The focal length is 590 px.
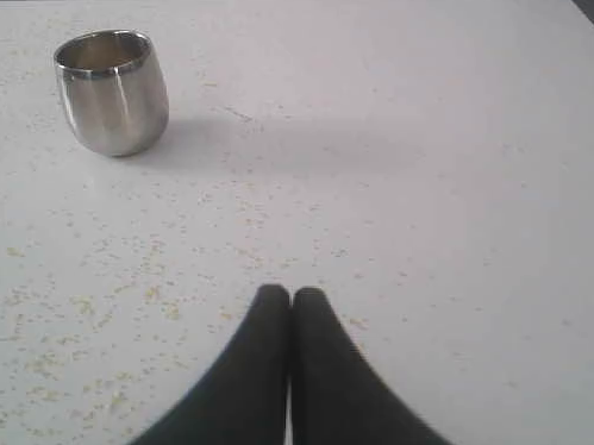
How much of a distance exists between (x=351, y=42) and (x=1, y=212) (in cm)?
37.2

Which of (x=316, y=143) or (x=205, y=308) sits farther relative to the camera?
(x=316, y=143)

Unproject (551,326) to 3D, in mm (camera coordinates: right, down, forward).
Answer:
(135, 55, 320)

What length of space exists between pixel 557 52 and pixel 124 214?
0.437 m

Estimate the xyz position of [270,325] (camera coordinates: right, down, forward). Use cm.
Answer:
(-0.4, 1.7, 9.9)

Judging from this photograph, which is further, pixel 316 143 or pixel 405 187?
pixel 316 143

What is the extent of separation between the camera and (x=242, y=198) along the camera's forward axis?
40.9 centimetres

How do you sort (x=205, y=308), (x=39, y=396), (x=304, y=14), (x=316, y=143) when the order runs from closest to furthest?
(x=39, y=396), (x=205, y=308), (x=316, y=143), (x=304, y=14)

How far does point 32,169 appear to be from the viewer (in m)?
0.440

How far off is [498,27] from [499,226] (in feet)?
1.065

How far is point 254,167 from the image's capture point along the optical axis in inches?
17.18

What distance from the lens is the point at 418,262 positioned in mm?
359

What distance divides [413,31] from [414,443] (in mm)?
603

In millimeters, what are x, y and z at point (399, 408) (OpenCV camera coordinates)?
(13, 24, 80)

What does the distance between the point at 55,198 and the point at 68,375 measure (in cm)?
15.3

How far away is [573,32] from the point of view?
597mm

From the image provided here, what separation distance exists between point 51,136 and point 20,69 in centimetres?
14.6

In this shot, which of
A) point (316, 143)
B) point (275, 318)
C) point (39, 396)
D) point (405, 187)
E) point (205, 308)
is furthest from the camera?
point (316, 143)

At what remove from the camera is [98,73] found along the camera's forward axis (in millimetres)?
385

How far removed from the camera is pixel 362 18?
0.648m

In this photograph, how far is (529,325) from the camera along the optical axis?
0.321m

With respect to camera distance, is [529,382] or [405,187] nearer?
[529,382]

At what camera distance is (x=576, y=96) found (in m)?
0.499
